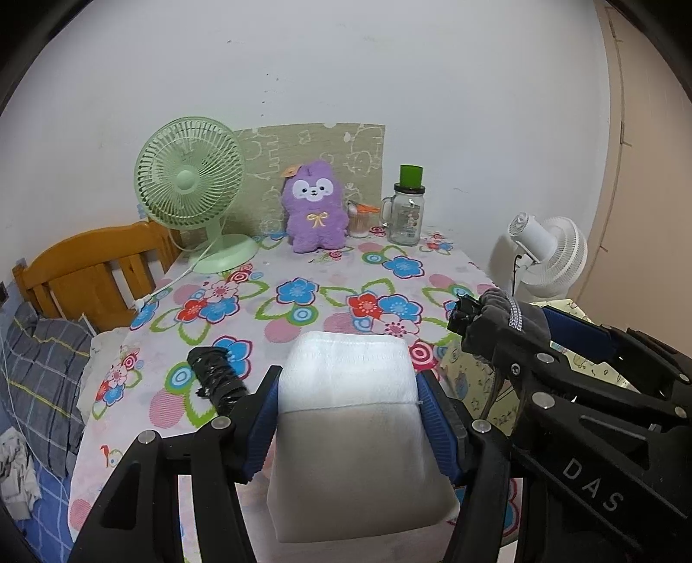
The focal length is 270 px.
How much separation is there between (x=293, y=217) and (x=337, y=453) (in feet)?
1.803

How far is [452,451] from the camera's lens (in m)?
0.066

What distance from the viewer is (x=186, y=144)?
1.079 feet

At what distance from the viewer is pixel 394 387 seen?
10.2cm

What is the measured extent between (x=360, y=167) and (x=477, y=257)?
0.522 m

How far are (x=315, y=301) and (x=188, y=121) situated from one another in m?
0.395

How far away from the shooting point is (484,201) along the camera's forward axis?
735 mm

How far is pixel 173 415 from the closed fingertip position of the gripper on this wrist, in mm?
263

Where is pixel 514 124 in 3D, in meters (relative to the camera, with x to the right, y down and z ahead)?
(0.526, -0.569, 0.581)

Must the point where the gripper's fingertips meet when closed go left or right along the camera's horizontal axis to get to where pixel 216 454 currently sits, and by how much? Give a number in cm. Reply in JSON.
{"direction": "left", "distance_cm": 3.6}

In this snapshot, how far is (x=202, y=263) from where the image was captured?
1.696 feet

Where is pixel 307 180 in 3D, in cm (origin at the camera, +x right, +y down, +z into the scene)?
(-9.6, -28.1, 56.2)

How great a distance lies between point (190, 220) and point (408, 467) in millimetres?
510

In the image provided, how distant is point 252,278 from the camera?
1.629ft

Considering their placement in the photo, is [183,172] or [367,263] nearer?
[183,172]

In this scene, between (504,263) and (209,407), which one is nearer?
(209,407)

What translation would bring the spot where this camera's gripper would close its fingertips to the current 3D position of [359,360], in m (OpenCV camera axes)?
(0.004, -0.011, -0.023)

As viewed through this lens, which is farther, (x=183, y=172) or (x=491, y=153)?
(x=491, y=153)

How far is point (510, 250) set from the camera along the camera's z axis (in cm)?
86.7

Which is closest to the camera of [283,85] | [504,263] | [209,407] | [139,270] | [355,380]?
[355,380]

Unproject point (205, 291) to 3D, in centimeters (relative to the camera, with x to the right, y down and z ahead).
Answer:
(-27.7, -2.2, 46.0)

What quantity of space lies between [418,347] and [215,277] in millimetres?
416

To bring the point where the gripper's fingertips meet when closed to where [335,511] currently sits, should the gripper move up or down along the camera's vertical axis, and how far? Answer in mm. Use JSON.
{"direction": "down", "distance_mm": 37}

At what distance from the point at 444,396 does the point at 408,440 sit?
21 mm

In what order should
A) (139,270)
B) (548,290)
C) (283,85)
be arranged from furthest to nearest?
(548,290), (139,270), (283,85)

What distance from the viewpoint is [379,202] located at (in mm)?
696

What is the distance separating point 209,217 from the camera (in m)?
0.441
